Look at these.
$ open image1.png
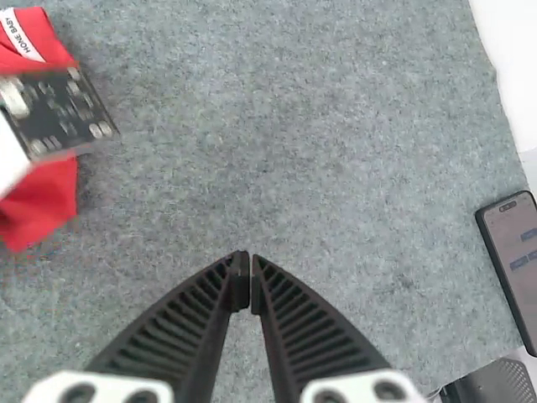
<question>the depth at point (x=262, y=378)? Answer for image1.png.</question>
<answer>Roughly 307 mm from the viewpoint.</answer>
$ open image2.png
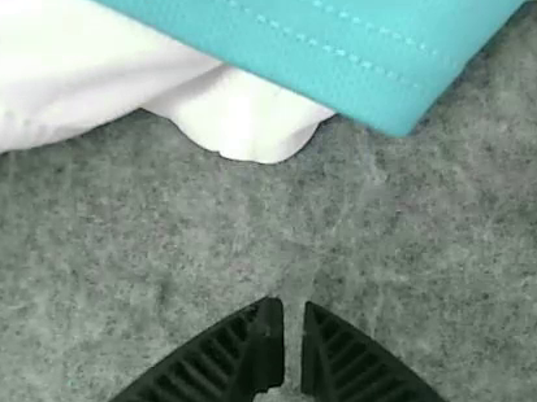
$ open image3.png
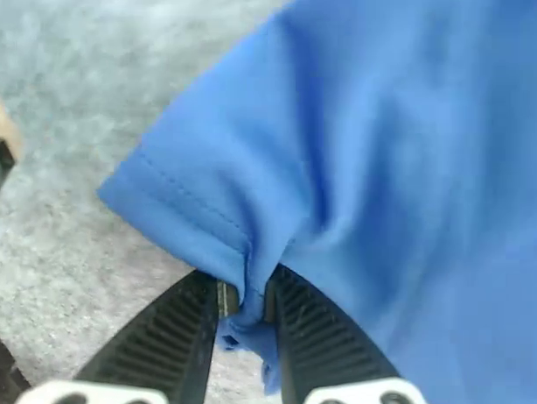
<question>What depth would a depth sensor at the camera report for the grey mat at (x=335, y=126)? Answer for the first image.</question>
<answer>Depth: 365 mm.</answer>
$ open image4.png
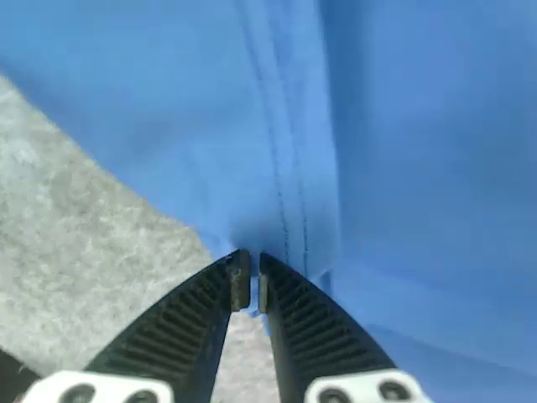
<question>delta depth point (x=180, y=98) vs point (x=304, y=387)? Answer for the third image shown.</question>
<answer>My estimate is 25 mm.</answer>
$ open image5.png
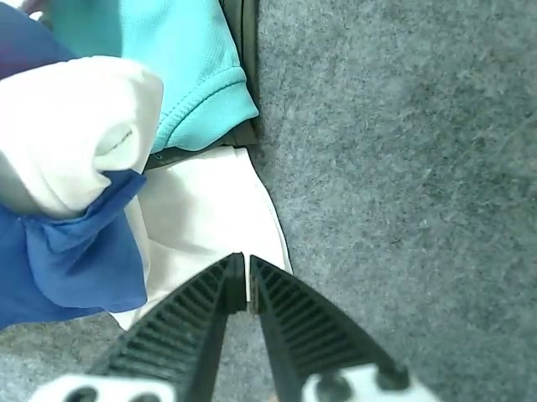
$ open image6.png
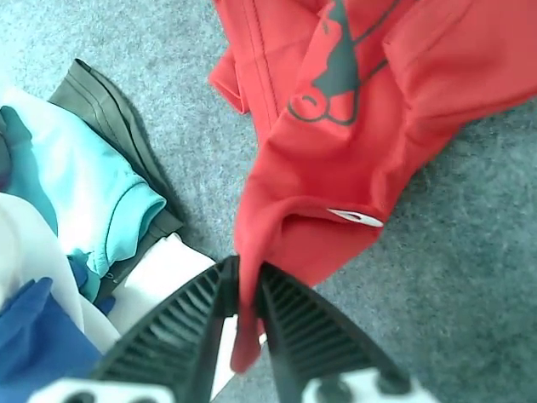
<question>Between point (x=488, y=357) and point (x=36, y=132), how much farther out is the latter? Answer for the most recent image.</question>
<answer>72 mm, approximately.</answer>
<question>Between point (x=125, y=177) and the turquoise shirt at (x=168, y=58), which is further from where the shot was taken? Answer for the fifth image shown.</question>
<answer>The turquoise shirt at (x=168, y=58) is further away.</answer>
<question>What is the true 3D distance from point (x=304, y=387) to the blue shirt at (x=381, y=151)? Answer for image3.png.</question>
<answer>It's about 67 mm.</answer>
